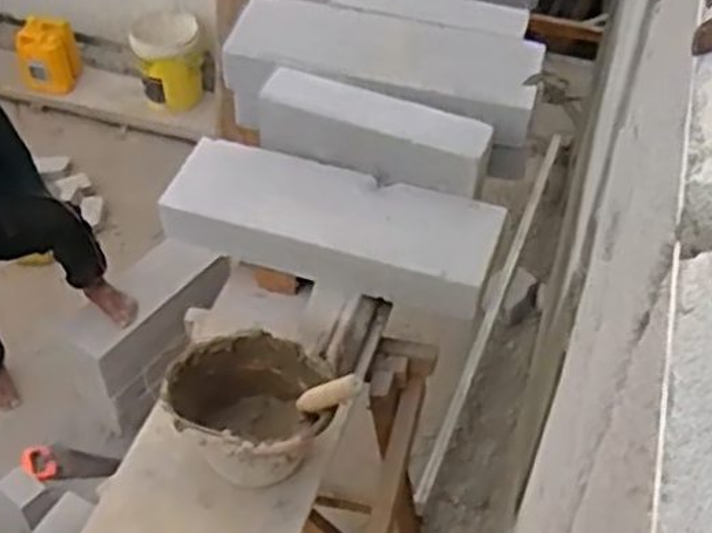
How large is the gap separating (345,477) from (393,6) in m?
1.17

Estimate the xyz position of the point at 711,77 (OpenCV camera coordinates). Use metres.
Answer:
(0.102, -0.054, 0.270)

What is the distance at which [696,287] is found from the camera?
218 mm

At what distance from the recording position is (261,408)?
1.58 metres

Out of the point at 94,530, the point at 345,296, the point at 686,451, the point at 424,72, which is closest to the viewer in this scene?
the point at 686,451

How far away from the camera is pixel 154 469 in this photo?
1.50 metres

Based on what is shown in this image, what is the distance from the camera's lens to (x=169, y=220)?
5.747 feet

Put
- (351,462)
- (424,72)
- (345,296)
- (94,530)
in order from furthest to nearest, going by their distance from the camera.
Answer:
(351,462) → (424,72) → (345,296) → (94,530)

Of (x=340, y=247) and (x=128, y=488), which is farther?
(x=340, y=247)

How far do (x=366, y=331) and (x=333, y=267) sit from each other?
5.31 inches

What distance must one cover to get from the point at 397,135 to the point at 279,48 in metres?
0.35

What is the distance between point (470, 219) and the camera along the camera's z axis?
168.6 centimetres

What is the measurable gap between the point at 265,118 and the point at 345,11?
32.9 centimetres

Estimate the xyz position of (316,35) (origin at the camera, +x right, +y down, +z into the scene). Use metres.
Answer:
(-0.082, -0.482, 1.933)

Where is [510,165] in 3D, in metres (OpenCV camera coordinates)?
(0.307, -0.201, 1.861)

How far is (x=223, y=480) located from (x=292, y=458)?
12.6cm

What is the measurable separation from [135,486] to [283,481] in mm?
244

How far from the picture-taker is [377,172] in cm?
176.0

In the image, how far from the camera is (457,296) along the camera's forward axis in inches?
65.28

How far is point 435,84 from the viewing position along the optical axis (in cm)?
187.2

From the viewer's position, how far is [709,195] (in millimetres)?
238

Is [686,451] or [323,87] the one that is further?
[323,87]

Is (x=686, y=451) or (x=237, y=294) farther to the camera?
(x=237, y=294)
